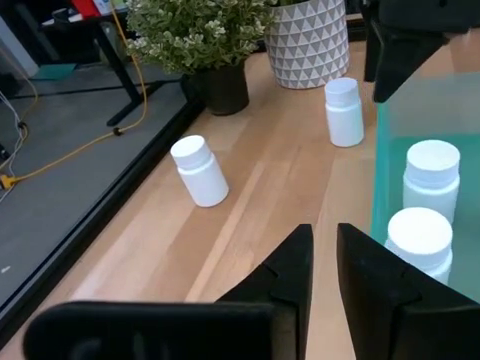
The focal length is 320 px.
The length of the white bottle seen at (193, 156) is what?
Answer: Roughly 3.1 inches
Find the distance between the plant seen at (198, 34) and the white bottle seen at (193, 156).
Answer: Roughly 6.4 inches
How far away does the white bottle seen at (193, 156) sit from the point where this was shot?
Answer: Roughly 12.6 inches
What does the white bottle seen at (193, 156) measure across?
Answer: Roughly 1.6 inches
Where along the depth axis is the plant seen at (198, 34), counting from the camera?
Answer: Roughly 15.1 inches
